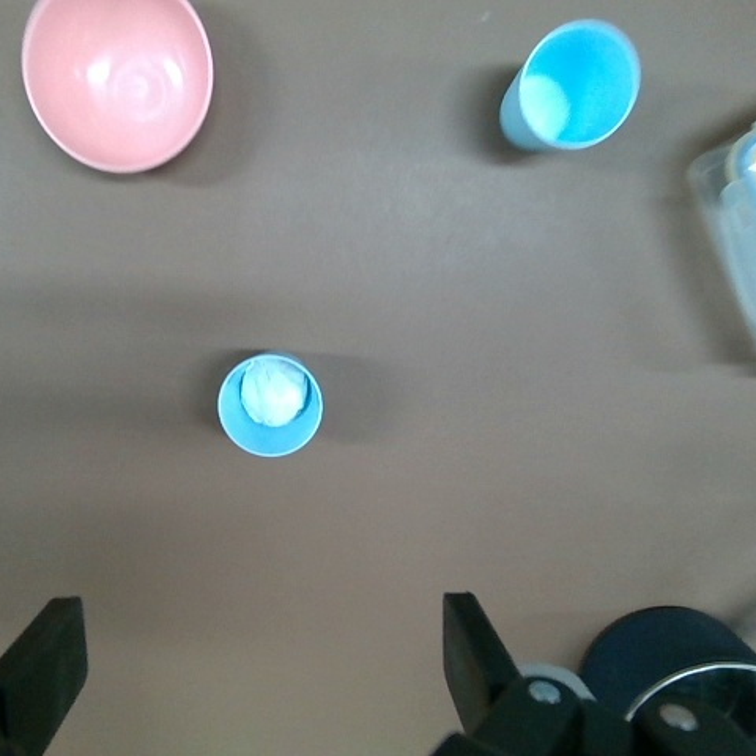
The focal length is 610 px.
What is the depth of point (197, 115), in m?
0.437
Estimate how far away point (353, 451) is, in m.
0.535
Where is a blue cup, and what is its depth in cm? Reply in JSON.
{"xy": [574, 93], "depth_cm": 45.5}
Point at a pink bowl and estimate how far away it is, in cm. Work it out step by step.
Location: (118, 74)
Edges: (25, 86), (211, 86)
Apparent size = 211 - 25 = 186 px
Physical size ≈ 13.1 cm
Distance from the camera = focal length × physical size / apparent size = 610 × 13.1 / 186 = 43.0 cm
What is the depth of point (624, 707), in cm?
49.8
